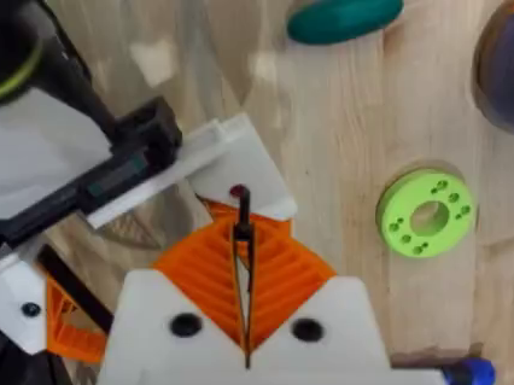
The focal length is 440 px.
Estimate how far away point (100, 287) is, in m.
0.441
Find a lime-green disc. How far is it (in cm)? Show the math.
Pixel: (427, 206)
Edge pixels: (381, 235), (468, 191)
Size in pixels = √((468 − 381)² + (235 − 191)²) = 97 px
Actual size ≈ 8.8 cm
Depth = focal length × actual size ÷ size in pixels = 440 × 8.8 ÷ 97 = 39.9 cm
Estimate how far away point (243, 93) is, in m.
0.373
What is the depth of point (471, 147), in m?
0.410
